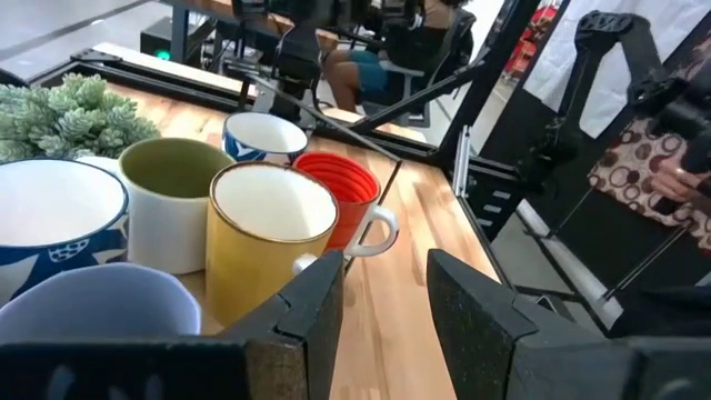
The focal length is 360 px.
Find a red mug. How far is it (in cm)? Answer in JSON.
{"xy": [351, 182], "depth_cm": 36.8}
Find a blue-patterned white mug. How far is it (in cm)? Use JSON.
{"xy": [262, 138], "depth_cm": 36.0}
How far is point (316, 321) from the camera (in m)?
0.06
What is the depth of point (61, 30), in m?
2.79
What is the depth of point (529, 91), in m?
2.69
